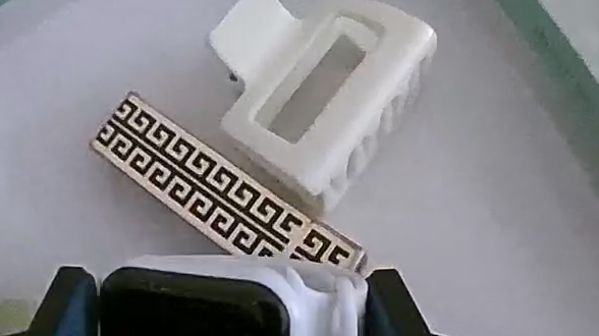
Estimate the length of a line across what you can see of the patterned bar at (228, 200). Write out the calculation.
Real span ≈ 1.9 cm
Opposite edges: (205, 236), (247, 173)
Apparent span = sqrt((247 - 205)^2 + (236 - 173)^2) = 76 px
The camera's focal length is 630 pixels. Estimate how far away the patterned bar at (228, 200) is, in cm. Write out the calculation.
Depth = focal length * real span / apparent span = 630 * 1.9 / 76 = 15.8 cm
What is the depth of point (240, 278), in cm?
9.8
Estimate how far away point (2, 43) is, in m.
0.21
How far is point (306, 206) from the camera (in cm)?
15.4
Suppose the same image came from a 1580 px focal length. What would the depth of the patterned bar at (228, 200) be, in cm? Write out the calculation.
Depth = focal length * real span / apparent span = 1580 * 1.9 / 76 = 39.5 cm
